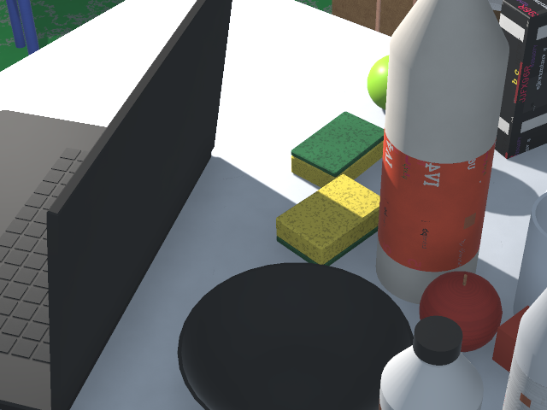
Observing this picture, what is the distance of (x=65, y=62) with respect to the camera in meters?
1.18

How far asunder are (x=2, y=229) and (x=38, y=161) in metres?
0.10

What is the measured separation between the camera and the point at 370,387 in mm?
801

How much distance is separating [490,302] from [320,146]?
0.886 feet

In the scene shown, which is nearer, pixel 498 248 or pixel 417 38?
pixel 417 38

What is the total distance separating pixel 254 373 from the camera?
0.82m

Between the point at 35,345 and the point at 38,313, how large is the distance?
0.120 ft

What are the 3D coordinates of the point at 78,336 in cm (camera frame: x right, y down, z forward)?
(-14.5, 9.8, 76.4)

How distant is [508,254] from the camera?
0.93m

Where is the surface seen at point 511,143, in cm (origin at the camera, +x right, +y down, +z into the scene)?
(23.6, -6.1, 101.9)

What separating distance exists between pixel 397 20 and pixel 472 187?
1872mm

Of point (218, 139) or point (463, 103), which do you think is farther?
point (218, 139)

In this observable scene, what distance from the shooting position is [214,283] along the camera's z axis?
2.976 ft

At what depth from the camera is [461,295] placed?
2.648 feet

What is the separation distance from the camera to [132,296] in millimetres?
891

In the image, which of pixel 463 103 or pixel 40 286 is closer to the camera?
pixel 463 103

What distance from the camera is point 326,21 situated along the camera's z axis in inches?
48.88

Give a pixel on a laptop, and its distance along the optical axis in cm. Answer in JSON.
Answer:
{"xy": [98, 211], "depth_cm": 71.9}
